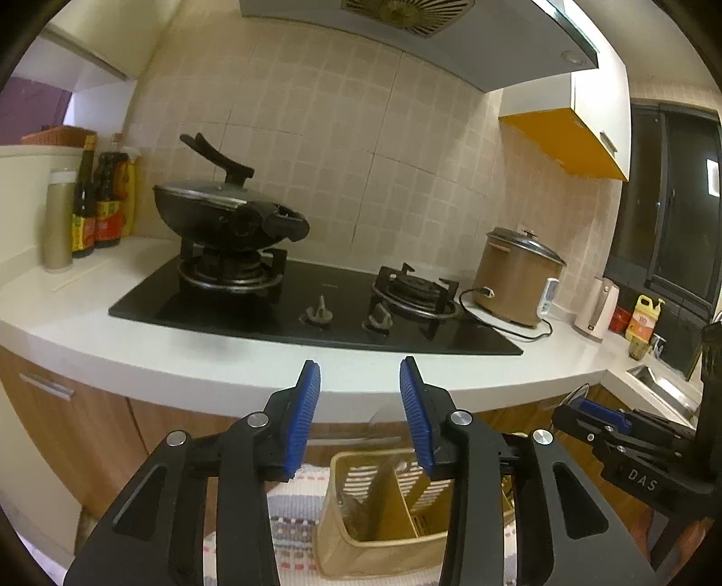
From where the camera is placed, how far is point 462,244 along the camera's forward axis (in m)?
0.939

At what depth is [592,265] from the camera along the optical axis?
36.85 inches

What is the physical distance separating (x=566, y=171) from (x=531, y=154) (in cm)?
28.1

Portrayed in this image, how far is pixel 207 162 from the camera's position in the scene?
2.055ft

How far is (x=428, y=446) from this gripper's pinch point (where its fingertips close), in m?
0.065

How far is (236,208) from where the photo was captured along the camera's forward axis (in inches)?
13.26

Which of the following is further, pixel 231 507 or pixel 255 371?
pixel 255 371

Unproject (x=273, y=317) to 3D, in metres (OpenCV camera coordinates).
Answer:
(-0.126, 0.027, 0.389)

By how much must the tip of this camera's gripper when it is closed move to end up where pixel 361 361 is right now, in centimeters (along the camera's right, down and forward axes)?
(0.1, 4.5, 21.6)

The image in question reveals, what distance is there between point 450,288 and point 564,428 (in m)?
0.554

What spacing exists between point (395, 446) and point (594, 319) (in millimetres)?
962

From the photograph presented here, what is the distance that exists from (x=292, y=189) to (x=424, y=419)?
766 mm

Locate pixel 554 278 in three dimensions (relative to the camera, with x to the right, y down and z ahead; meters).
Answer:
(0.547, -0.056, 0.643)

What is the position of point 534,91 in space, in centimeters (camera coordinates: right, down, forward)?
(59.4, -70.8, 60.1)

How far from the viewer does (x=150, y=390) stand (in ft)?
0.726

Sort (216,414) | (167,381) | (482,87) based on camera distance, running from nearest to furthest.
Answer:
(167,381)
(216,414)
(482,87)

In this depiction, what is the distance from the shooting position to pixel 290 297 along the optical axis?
0.473m

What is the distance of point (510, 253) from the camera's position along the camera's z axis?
0.672 meters

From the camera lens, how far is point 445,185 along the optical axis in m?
0.839

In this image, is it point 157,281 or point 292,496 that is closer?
point 292,496

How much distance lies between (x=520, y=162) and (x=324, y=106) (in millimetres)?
772

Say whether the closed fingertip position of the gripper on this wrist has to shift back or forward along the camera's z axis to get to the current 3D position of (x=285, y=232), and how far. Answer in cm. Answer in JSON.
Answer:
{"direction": "forward", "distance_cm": 9.2}

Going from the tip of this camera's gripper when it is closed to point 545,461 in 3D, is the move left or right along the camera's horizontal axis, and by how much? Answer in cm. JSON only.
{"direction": "right", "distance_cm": 4.9}

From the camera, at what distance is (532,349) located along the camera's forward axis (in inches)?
21.25

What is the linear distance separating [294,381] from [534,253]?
671 mm

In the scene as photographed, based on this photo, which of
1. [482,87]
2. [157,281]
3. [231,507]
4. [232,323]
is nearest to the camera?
[231,507]

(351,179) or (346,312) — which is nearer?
(346,312)
